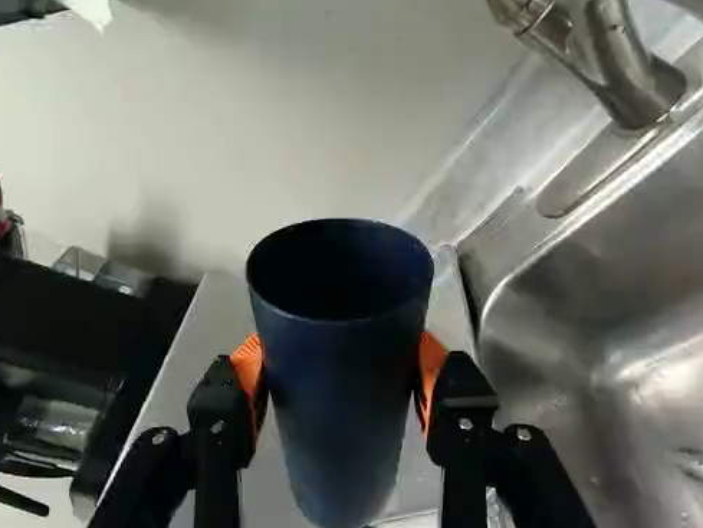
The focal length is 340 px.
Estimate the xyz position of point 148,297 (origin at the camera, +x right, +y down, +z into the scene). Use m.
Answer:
(-0.310, 0.050, 0.508)

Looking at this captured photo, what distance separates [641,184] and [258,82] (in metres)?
0.420

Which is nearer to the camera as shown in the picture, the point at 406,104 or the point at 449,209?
the point at 406,104

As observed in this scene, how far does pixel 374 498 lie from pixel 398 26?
43.1 centimetres

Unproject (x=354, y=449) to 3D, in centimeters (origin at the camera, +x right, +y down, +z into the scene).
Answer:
(0.1, 8.0, 14.5)

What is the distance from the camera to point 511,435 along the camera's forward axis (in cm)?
12.0

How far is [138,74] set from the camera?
0.418m

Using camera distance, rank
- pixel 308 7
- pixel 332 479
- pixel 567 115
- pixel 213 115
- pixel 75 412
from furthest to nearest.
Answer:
pixel 75 412 > pixel 213 115 > pixel 567 115 > pixel 308 7 > pixel 332 479

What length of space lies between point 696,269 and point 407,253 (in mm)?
388

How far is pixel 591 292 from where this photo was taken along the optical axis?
402mm

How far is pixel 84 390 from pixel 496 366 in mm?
505

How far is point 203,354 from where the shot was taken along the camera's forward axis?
0.453 metres

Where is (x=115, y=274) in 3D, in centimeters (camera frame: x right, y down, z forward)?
(-36.9, 1.6, 51.7)

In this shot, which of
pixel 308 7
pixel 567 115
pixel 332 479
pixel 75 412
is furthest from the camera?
pixel 75 412

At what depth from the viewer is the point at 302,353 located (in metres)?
0.113

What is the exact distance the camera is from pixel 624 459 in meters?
0.380

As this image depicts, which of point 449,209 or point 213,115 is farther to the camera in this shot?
point 449,209

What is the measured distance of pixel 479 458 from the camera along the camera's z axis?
4.34 inches

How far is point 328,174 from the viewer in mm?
503

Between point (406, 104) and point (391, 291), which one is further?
point (406, 104)

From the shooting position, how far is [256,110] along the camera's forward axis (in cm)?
44.4

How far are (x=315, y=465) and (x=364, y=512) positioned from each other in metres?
0.050

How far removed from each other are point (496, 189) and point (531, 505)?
0.432 metres
